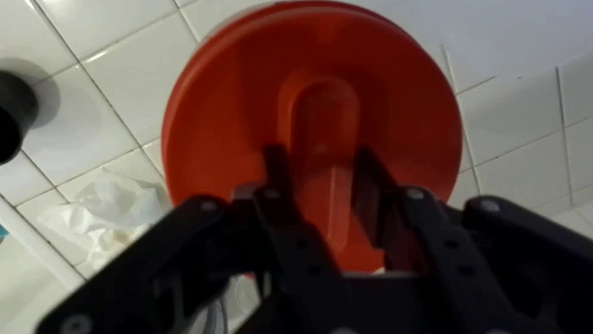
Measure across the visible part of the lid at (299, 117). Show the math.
True size ≈ 11.7 cm
Edges: (182, 72), (455, 178)
Size in the image = √((455 - 182)² + (178 - 72)²) = 293 px
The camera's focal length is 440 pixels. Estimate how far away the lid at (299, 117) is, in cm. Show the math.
Distance = focal length · true size / size in the image = 440 · 11.7 / 293 = 17.6 cm
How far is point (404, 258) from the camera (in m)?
0.113
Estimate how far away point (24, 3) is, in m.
0.398
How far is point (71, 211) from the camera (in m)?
0.464
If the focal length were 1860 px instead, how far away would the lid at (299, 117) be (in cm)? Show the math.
Distance = focal length · true size / size in the image = 1860 · 11.7 / 293 = 74.3 cm
